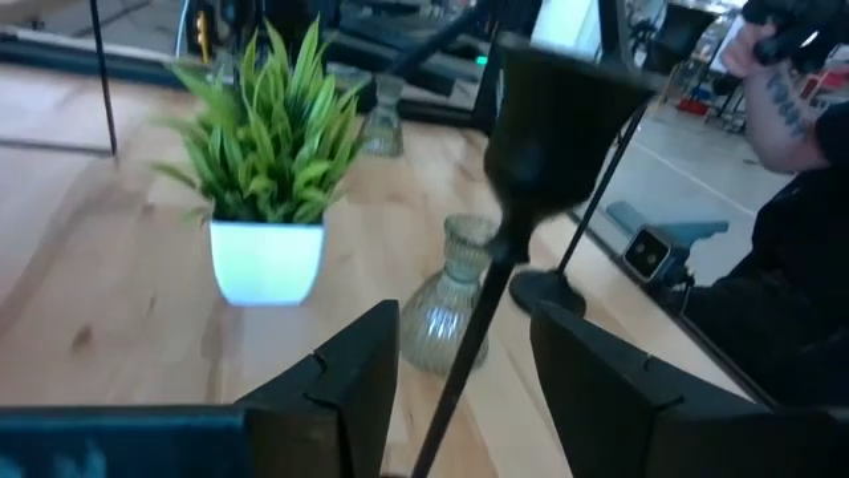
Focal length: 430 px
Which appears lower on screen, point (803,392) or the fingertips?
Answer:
point (803,392)
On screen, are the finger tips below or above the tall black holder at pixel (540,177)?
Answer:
below
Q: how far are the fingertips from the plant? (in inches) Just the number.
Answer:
6.3
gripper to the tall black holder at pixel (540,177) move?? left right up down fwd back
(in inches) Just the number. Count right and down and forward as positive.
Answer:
[0.4, -1.5, -0.6]
